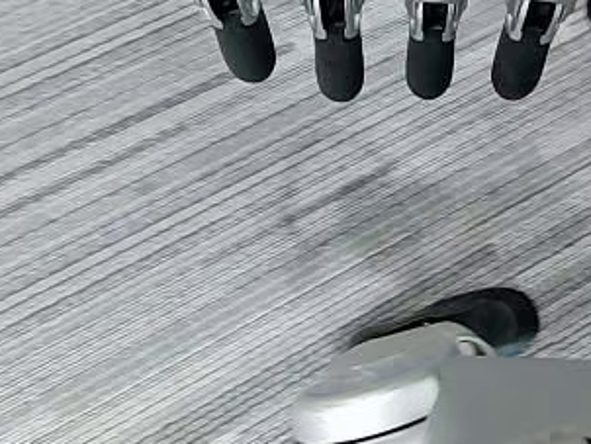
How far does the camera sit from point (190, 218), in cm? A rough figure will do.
Estimated at 60 centimeters.
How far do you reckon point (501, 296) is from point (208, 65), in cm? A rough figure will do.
approx 37 centimeters
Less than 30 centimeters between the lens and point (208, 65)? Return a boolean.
False
